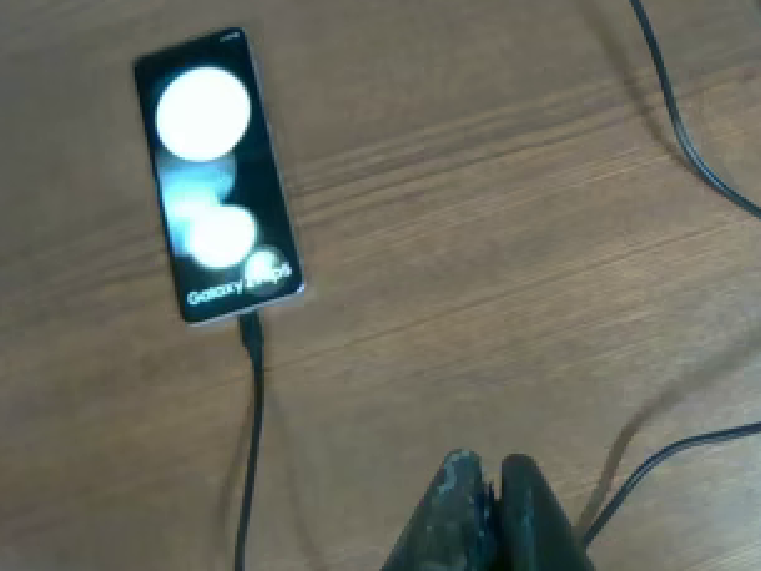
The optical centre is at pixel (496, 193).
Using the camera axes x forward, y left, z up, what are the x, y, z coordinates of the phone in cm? (46.7, 16.7, 3.7)
